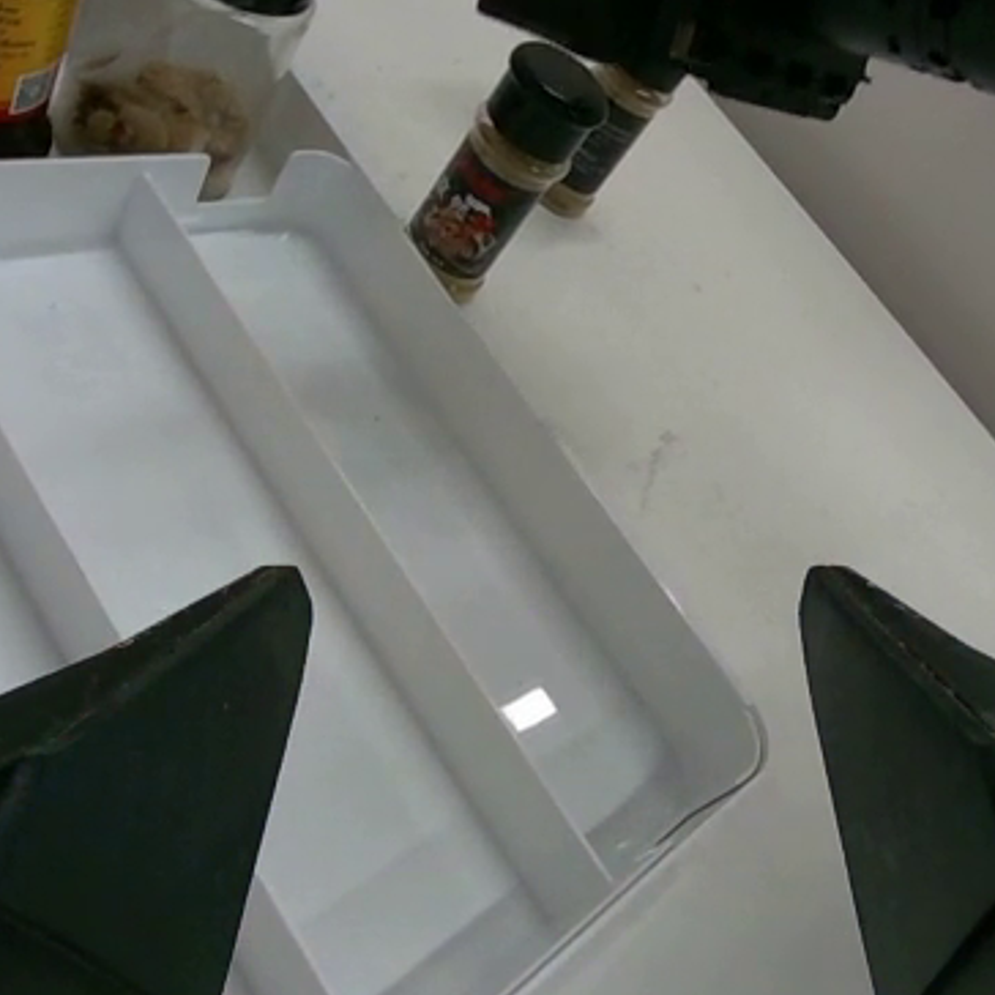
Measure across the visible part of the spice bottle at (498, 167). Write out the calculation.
Real size ≈ 3.4 cm
Edges: (465, 143), (540, 197)
Size in pixels = √((540 − 465)² + (197 − 143)²) = 92 px
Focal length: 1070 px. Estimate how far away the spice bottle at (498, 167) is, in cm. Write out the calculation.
Distance = focal length × real size / size in pixels = 1070 × 3.4 / 92 = 39.5 cm
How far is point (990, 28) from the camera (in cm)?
23.8
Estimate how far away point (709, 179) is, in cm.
65.2
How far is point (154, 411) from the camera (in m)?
0.325
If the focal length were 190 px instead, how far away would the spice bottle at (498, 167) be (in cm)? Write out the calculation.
Distance = focal length × real size / size in pixels = 190 × 3.4 / 92 = 7.0 cm
